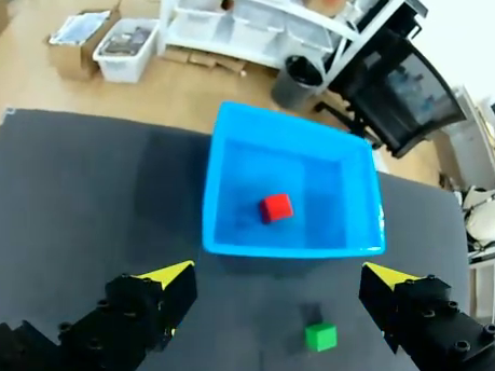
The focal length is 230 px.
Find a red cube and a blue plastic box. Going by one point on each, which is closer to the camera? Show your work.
Red cube: pixel (276, 208), depth ≈ 27.3 cm
Blue plastic box: pixel (266, 152), depth ≈ 32.7 cm
Compare the depths: 27.3 < 32.7
Answer: red cube
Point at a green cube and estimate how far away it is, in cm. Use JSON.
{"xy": [319, 335], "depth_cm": 23.7}
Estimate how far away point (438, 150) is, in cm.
223.9
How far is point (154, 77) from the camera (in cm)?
110.7
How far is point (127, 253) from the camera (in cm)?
20.8
